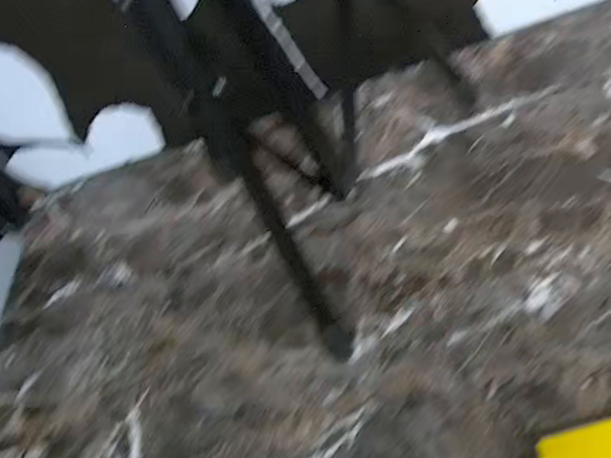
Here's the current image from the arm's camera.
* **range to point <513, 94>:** 426 mm
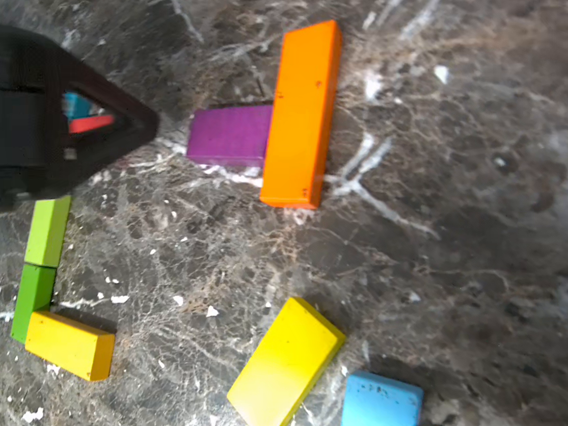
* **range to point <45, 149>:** 140 mm
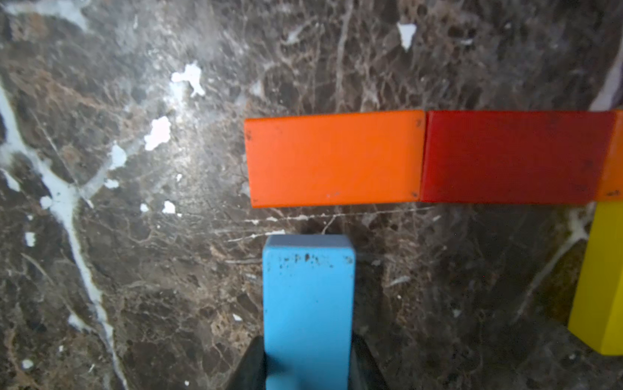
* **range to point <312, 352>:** 81 mm
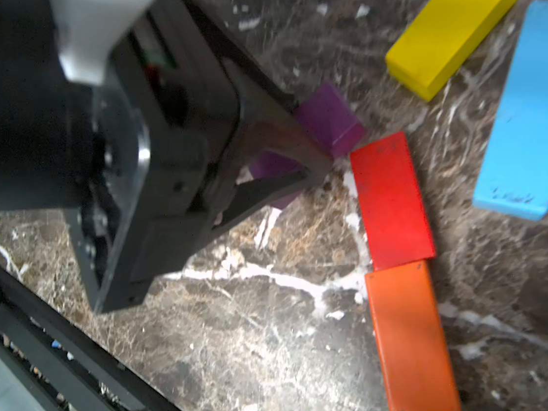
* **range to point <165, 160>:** 69 mm
